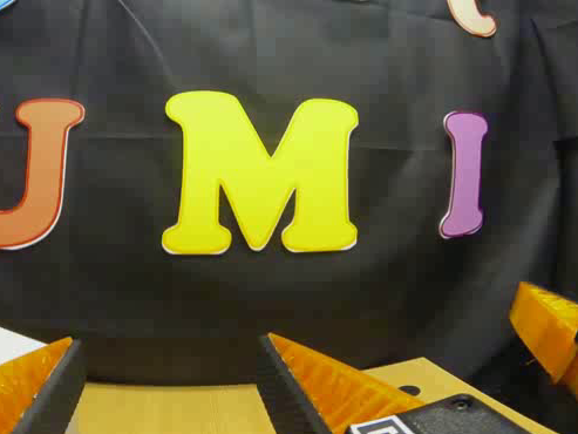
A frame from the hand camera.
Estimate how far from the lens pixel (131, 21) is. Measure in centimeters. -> 53.5
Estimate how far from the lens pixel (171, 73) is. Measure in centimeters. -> 55.7
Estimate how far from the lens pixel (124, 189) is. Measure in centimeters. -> 53.8
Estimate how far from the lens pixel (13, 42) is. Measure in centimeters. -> 46.3
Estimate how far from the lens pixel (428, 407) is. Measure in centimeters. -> 7.9
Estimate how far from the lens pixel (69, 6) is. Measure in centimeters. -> 49.7
